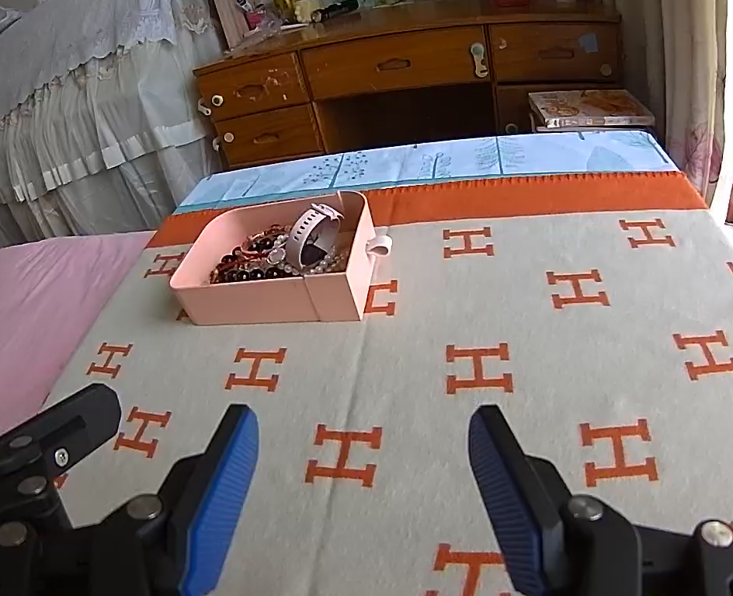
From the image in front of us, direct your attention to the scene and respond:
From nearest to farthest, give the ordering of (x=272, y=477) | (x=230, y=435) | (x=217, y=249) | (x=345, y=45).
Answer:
(x=230, y=435), (x=272, y=477), (x=217, y=249), (x=345, y=45)

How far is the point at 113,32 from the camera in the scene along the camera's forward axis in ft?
3.89

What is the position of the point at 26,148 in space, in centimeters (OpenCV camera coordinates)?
(-129.9, -56.7, 140.4)

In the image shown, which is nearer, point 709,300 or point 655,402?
point 655,402

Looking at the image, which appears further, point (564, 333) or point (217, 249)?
point (217, 249)

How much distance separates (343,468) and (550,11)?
1.14 meters

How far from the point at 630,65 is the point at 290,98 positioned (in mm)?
908

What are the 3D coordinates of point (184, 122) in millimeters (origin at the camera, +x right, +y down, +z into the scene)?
(-571, -549, 1340)

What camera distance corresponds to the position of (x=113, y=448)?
13.05 inches

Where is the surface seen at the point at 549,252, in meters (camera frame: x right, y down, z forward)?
(0.160, -0.040, 0.394)

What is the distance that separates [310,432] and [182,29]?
1.43m

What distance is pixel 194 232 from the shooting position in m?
0.56

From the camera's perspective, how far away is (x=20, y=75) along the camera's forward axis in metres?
1.35

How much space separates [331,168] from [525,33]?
71.8 cm

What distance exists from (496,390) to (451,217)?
0.708 ft

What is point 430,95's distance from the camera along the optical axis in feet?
4.66

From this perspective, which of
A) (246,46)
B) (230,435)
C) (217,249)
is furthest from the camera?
(246,46)

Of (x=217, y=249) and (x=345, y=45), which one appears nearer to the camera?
(x=217, y=249)

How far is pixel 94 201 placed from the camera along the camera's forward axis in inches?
57.81

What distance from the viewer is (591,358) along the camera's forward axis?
0.991 ft

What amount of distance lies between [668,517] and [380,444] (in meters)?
0.18

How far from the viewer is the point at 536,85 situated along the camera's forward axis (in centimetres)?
104.7

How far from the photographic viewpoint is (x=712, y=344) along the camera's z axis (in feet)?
0.91
